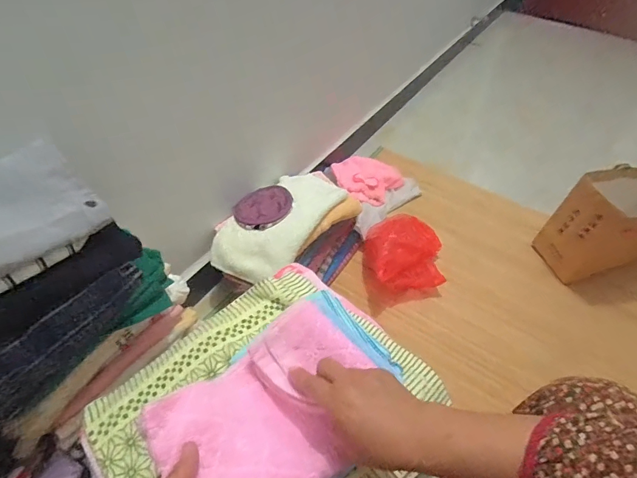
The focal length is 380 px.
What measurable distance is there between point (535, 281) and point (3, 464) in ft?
3.472

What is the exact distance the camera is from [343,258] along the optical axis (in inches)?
37.87

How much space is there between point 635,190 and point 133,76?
115.2 cm

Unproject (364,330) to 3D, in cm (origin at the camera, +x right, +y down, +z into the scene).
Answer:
(6.7, 13.0, 53.2)

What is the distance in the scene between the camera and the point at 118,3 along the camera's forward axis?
756mm

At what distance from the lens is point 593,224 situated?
33.82 inches

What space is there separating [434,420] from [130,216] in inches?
31.38

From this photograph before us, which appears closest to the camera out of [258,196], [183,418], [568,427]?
[568,427]

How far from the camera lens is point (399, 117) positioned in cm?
142.5

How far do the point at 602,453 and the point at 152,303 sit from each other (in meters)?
0.561

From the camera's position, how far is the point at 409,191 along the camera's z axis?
1.197m

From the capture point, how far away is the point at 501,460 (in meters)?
0.290

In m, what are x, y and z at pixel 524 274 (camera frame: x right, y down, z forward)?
(0.530, 0.092, 0.939)

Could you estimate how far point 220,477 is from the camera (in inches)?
12.70

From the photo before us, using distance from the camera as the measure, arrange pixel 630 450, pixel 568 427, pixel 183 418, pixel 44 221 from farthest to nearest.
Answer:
pixel 44 221
pixel 183 418
pixel 568 427
pixel 630 450

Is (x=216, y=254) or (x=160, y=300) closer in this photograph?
(x=160, y=300)

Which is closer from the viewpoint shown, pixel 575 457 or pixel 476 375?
pixel 575 457

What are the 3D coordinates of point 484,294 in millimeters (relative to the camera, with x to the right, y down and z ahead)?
(423, 142, 937)

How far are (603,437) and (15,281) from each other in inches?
22.83

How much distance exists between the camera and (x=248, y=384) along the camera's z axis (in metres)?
0.421

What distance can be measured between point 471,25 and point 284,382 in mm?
2312

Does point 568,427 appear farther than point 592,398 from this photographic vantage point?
No

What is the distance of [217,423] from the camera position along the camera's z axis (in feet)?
1.144
